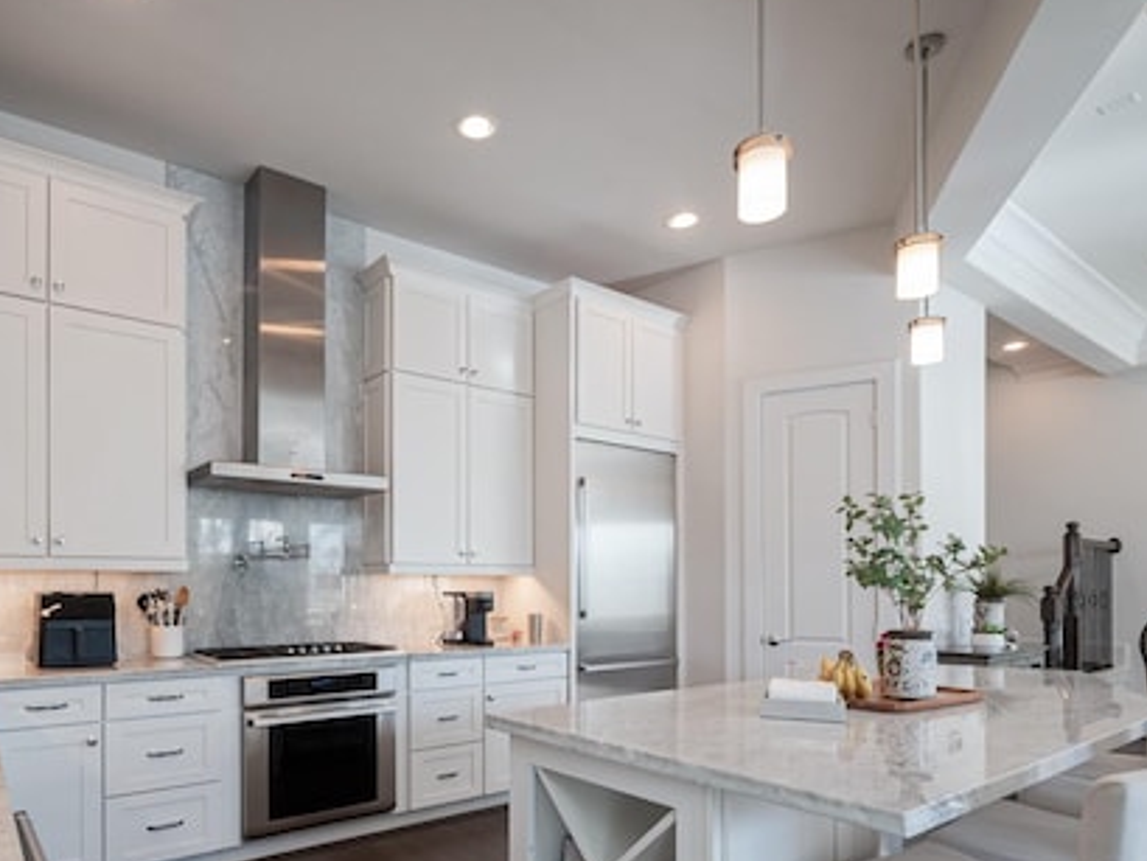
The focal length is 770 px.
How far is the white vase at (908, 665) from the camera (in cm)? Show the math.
Opposite edges: (908, 629), (908, 700)
Real size ~ 18.8 cm
Size in the image = 700 - 629 = 71 px
Depth = focal length * real size / size in the image = 770 * 18.8 / 71 = 203.9 cm
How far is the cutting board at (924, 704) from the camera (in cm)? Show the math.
Opposite edges: (855, 709), (979, 691)
Real size ~ 32.5 cm
Size in the image = sqrt((979 - 855)**2 + (709 - 691)**2) = 125 px
Depth = focal length * real size / size in the image = 770 * 32.5 / 125 = 200.2 cm
